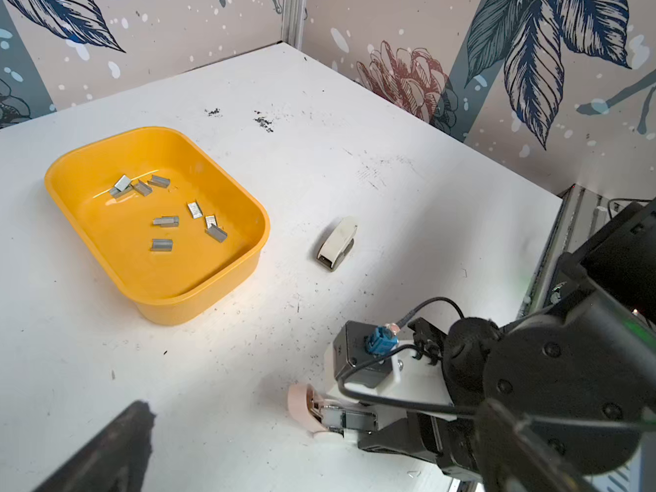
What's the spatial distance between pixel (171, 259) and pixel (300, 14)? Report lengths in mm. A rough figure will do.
706
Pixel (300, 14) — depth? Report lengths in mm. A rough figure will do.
802
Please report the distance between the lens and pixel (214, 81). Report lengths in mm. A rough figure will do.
644
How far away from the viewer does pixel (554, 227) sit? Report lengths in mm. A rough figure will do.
574
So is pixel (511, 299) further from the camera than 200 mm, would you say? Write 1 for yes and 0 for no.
1
